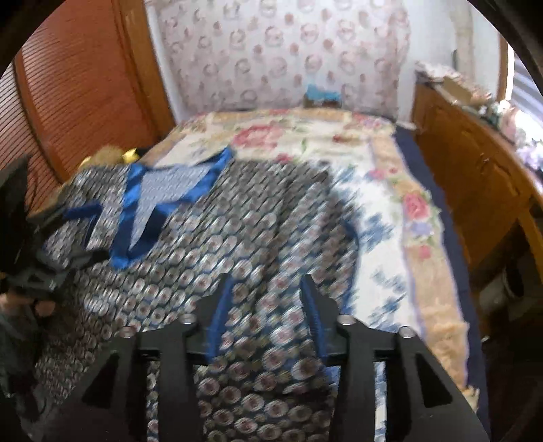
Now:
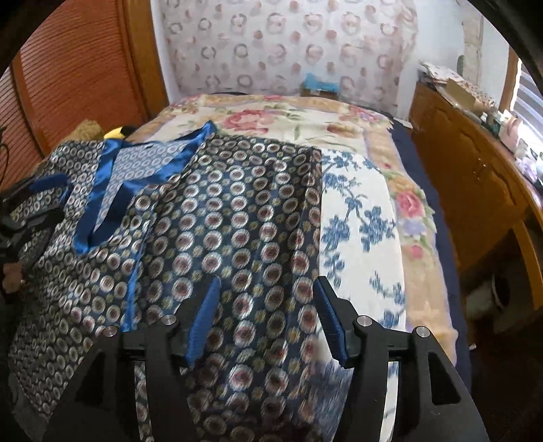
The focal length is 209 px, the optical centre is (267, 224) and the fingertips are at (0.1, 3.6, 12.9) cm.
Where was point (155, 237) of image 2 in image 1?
[190, 249]
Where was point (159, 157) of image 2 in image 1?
[184, 181]
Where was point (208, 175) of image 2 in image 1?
[232, 195]
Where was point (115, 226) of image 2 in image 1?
[153, 242]
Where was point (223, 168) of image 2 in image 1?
[244, 189]
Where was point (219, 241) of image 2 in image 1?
[243, 251]
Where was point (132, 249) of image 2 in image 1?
[170, 261]
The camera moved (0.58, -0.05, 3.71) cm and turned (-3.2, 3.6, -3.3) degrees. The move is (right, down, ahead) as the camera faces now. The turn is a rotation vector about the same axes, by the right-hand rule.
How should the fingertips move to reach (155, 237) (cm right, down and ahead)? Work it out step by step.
Match in image 1: (190, 249)
Lens distortion: too large to triangulate
Depth ≈ 17.2 cm
Right of the camera ≈ -10.3 cm
Down from the camera ≈ 1.1 cm
From the fingertips = (right, down, depth) - fingertips = (-10.3, 1.1, 17.2) - (0.1, 3.6, 12.9) = (-10.4, -2.5, 4.3) cm
If I closed now, would that point be between the fingertips? no
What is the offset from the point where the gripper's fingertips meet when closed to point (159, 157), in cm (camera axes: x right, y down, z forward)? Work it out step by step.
Match in image 1: (184, 181)
Lens distortion: too large to triangulate
Depth ≈ 26.2 cm
Right of the camera ≈ -15.7 cm
Down from the camera ≈ -9.7 cm
From the fingertips = (right, down, depth) - fingertips = (-15.7, -9.7, 26.2) - (0.1, 3.6, 12.9) = (-15.8, -13.3, 13.3) cm
If I closed now, would that point be between the fingertips? no
